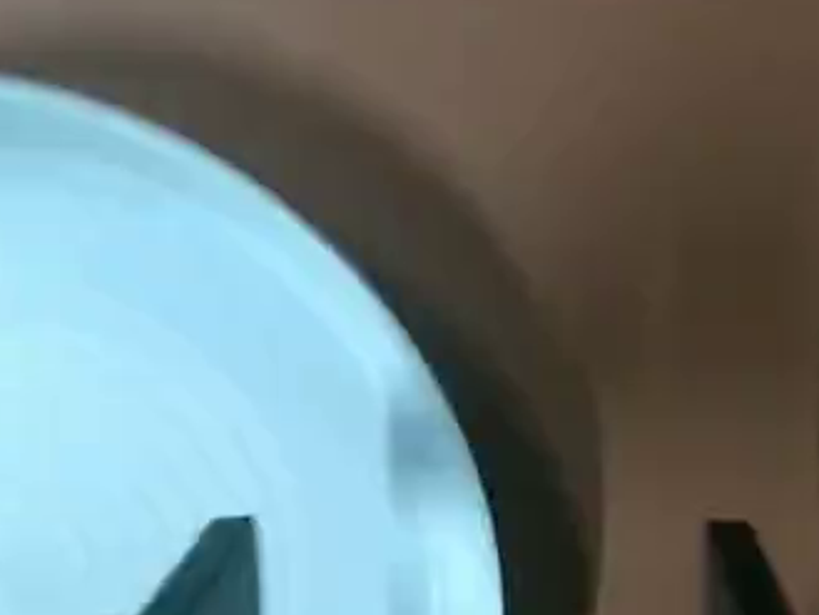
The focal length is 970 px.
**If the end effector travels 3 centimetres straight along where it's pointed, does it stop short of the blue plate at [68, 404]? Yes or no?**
no

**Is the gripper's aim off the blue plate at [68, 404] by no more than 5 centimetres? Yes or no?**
no

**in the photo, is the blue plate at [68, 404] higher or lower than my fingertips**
higher

